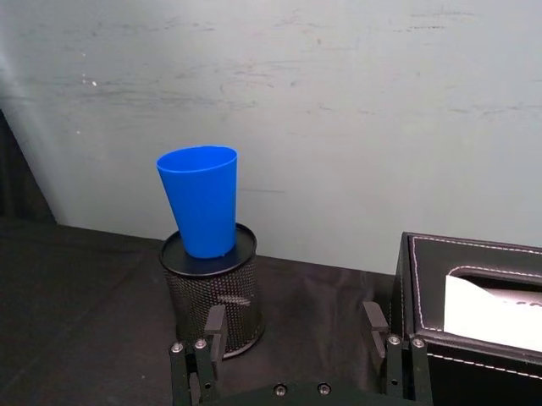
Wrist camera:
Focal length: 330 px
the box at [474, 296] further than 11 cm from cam yes
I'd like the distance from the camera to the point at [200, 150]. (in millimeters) 286 mm
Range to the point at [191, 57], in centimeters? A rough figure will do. 65 cm
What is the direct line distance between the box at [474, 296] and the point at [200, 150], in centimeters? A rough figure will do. 23 cm
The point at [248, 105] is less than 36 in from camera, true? yes
